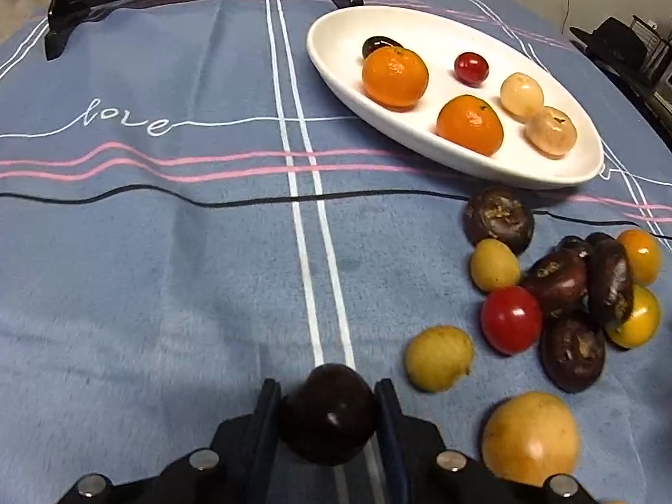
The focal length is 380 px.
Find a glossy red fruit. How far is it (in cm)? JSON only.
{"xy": [509, 314], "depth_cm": 15.7}
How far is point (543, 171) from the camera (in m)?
0.241
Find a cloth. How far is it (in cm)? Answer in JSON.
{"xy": [33, 347], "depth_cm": 13.2}
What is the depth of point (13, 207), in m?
0.163
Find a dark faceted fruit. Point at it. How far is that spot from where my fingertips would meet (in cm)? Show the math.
Where the fingertips would meet: pixel (324, 391), depth ≈ 13.1 cm
Dark faceted fruit: pixel (327, 419), depth ≈ 10.3 cm
Ahead = object depth - fingertip depth = 10.3 - 13.1 = -2.8 cm
Right of the fingertips ≈ 0.1 cm
Down from the fingertips ≈ 0.1 cm
Total distance = √(ahead² + right² + down²) = √((-2.8)² + 0.1² + 0.1²) = 2.8 cm
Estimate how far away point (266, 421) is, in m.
0.100
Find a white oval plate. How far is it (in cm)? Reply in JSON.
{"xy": [337, 35], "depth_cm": 26.7}
